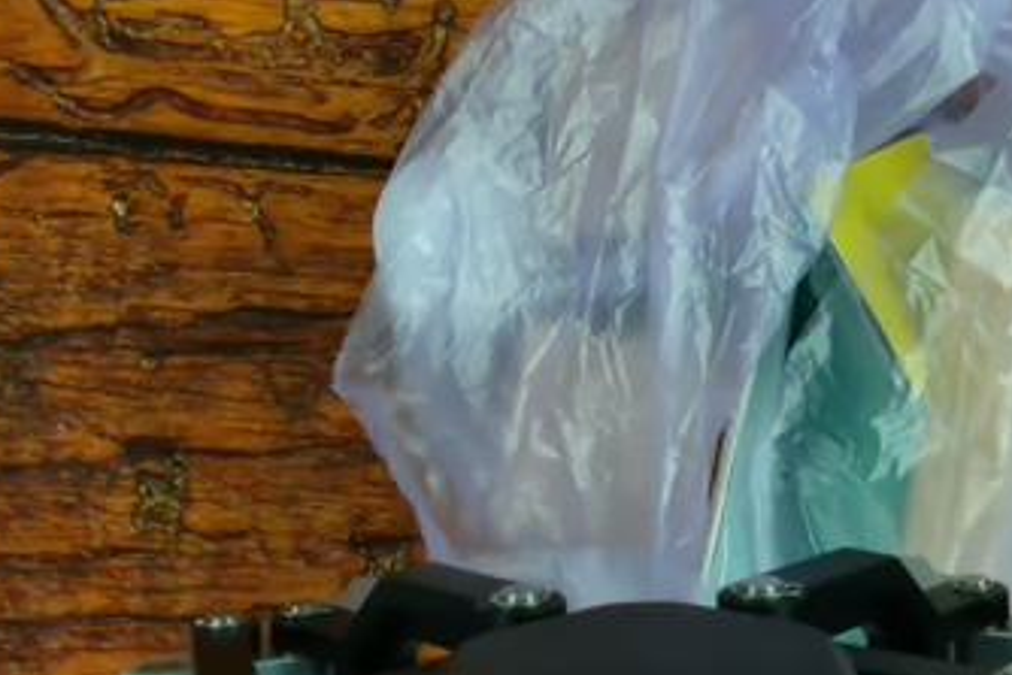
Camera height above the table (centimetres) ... 44
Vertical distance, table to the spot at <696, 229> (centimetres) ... 11
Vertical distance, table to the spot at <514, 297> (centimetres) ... 8
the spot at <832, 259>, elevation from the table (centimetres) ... 10
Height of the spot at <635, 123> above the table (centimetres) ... 10
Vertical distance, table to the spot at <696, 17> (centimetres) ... 10
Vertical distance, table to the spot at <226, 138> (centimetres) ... 0
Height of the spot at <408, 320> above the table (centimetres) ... 7
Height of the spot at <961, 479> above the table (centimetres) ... 11
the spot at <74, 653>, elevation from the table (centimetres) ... 0
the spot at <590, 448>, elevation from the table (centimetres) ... 9
